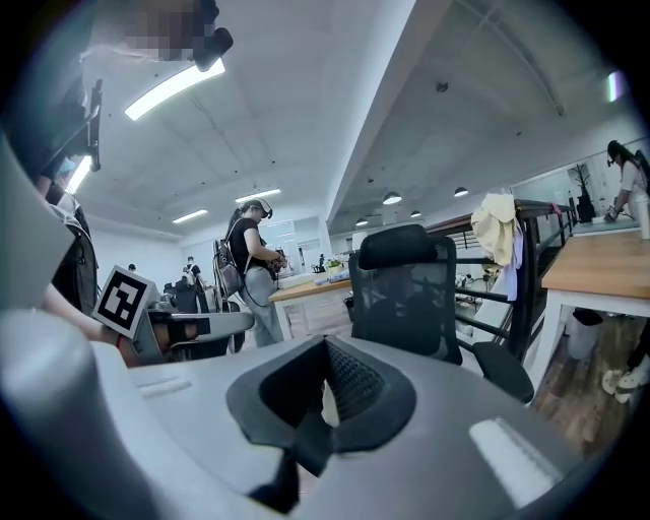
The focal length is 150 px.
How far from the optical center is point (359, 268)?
30.20 inches

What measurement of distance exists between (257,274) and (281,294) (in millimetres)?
238

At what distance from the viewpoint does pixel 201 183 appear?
131.43 inches

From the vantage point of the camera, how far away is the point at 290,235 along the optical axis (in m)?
4.65

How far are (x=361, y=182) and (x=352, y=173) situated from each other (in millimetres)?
2426

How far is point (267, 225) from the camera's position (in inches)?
179.69

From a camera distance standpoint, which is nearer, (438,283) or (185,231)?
(438,283)

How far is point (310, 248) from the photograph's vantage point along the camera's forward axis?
4.84 meters

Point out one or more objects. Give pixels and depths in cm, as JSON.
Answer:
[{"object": "chair", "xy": [407, 288], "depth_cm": 59.5}]

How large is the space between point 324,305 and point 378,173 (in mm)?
3771

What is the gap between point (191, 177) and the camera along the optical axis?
2.93 m

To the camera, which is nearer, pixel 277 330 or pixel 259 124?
pixel 277 330

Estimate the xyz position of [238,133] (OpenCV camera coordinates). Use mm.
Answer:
(-1700, -2456, 2250)

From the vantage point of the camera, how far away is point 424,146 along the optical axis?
105.88 inches

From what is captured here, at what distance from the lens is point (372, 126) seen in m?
1.21

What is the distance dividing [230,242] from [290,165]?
3594 mm

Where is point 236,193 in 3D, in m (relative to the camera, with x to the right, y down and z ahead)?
(-2.735, -2.024, 4.106)
